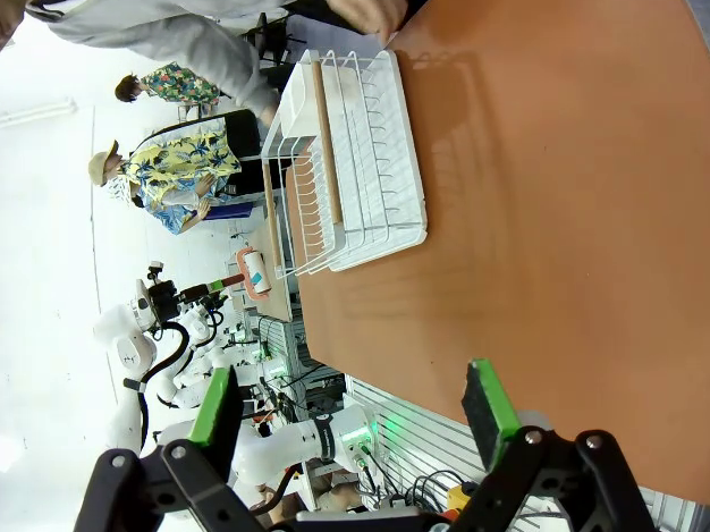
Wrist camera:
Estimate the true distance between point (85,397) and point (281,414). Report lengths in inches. 97.2
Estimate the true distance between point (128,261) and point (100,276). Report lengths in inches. 12.9
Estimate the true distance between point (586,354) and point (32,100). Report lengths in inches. 190.2
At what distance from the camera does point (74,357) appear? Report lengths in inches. 128.7
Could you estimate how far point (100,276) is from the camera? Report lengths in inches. 135.5
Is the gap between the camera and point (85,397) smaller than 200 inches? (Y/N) Y.
